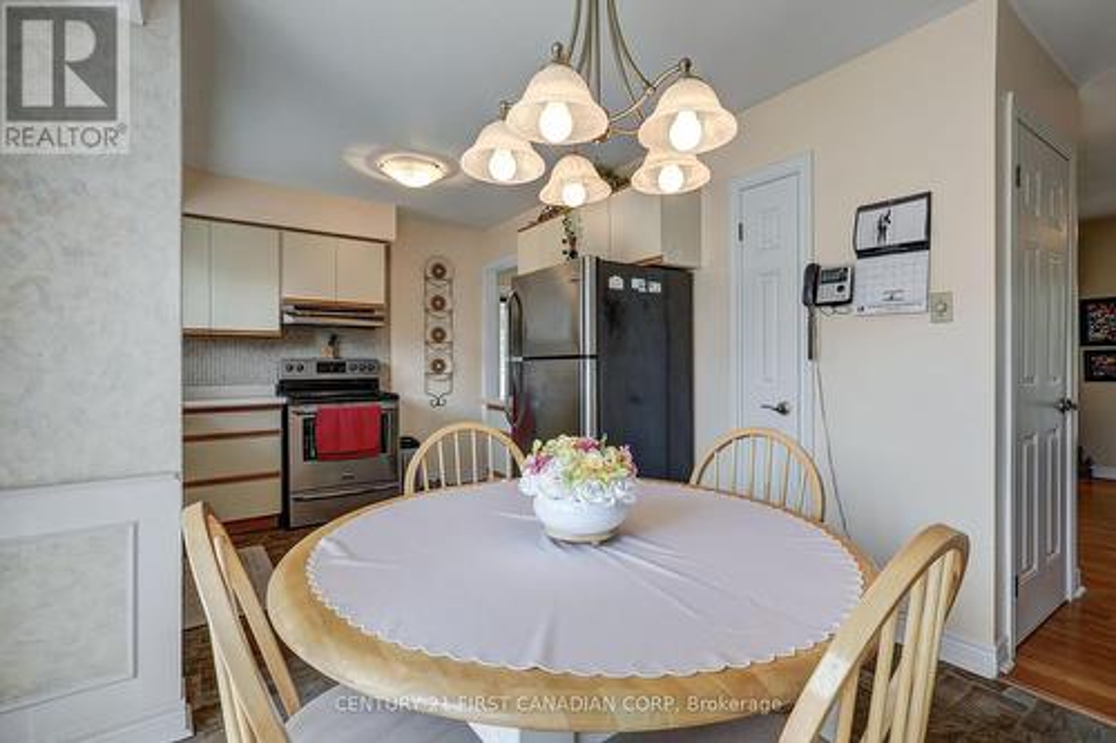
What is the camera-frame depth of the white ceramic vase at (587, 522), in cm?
112.5
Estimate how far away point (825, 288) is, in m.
2.303
